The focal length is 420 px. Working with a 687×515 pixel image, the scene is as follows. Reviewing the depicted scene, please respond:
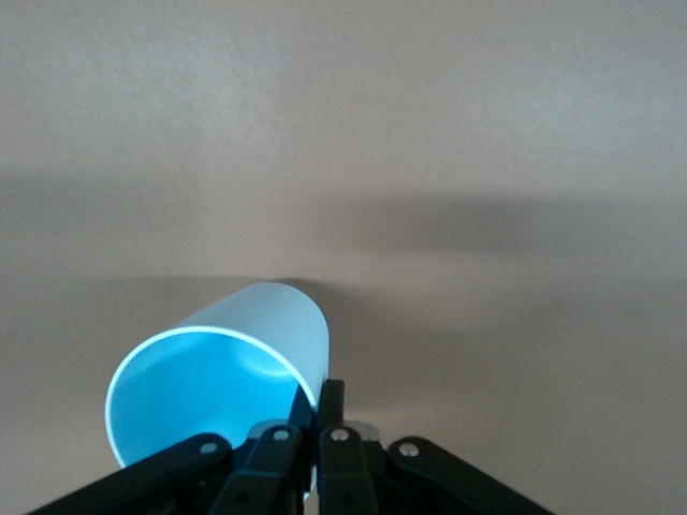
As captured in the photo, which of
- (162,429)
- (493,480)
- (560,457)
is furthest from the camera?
(560,457)

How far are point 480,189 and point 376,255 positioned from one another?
0.06 meters

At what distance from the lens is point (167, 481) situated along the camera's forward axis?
0.10 meters

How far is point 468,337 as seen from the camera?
238 millimetres

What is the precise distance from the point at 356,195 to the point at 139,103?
11.5 cm

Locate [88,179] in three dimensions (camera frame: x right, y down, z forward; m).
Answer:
(-0.130, -0.042, 0.208)

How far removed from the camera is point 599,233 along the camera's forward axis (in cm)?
22.5

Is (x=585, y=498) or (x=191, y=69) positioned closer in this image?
(x=191, y=69)

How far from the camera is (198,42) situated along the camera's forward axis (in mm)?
193

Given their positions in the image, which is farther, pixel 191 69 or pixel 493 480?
pixel 191 69

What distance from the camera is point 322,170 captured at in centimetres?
21.1

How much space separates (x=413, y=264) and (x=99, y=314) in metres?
0.17

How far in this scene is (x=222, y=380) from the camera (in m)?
0.20

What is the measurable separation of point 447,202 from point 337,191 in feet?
0.19

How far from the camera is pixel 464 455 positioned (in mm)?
260

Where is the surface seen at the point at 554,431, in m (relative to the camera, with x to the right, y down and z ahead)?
(0.130, 0.106, 0.258)

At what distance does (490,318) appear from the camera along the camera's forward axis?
235 millimetres

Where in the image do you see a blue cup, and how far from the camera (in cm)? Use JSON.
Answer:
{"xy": [219, 386], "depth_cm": 19.9}
